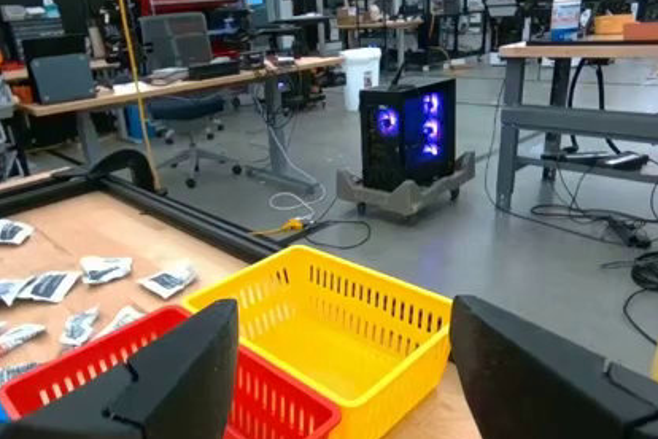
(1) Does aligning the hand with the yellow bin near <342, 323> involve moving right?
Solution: yep
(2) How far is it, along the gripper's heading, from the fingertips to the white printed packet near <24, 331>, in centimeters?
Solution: 26.6 centimeters
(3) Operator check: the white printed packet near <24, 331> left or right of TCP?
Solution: left
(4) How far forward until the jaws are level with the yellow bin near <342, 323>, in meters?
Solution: 0.232 meters
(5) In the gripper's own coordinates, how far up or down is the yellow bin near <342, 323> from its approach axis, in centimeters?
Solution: down: 14.0 centimeters
